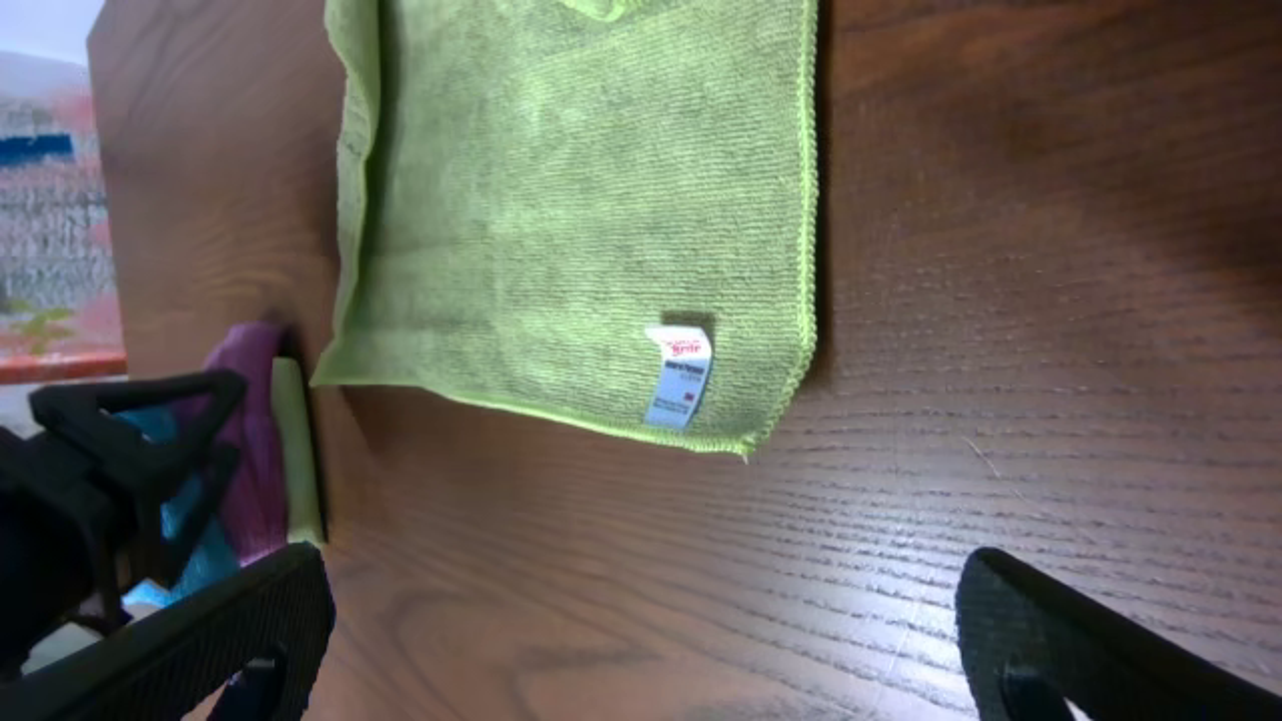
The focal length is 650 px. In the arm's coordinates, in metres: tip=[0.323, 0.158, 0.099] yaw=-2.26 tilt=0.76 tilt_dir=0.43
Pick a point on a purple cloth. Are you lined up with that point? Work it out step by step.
Purple cloth: at (251, 513)
Where the gripper would land if it went straight down: (898, 449)
Error right in the picture ~ -0.370 m
Error up in the picture ~ -0.099 m
Picture right, in the arm's axes = (cos(yaw), sin(yaw)) = (cos(-2.26), sin(-2.26)) = (-0.636, -0.772)
Picture up, in the arm's axes = (-sin(yaw), cos(yaw)) = (0.772, -0.636)
Move = error right * picture right + error up * picture up = -0.370 * (-0.636, -0.772) + (-0.099) * (0.772, -0.636) = (0.159, 0.349) m
New position = tip + move = (0.323, 0.158) + (0.159, 0.349) = (0.482, 0.507) m
Length of the move = sqrt(0.159**2 + 0.349**2) = 0.384 m
Lined up (within 0.02 m)? 0.384 >= 0.02, so no
